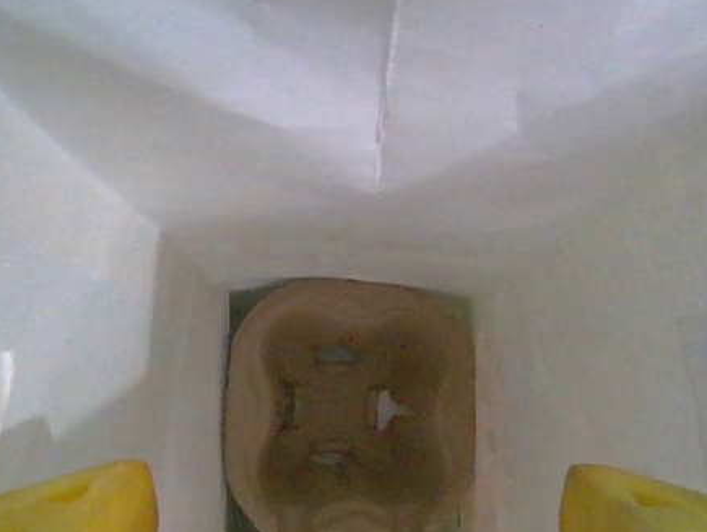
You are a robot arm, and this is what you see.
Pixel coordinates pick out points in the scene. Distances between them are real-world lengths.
Can you estimate how far the point at [267, 267] is from the point at [46, 121]? Answer: roughly 11.7 cm
Could you work out the distance between the point at [244, 69] and the point at [228, 239]? Answer: roughly 9.5 cm
In this photo, does the point at [285, 70] lie less than 21 cm from the point the shot was taken from? Answer: yes
I want to know how far the point at [244, 69] is from the camera. Answer: roughly 8.4 cm
how far apart the point at [56, 117] and the point at [267, 49] Answer: roughly 4.0 cm
What's the camera depth reading for the point at [267, 49]? Answer: roughly 8.0 cm
what depth is the point at [267, 267] at Answer: roughly 21.2 cm
Nearer to camera: the point at [56, 117], or the point at [228, 239]? Answer: the point at [56, 117]
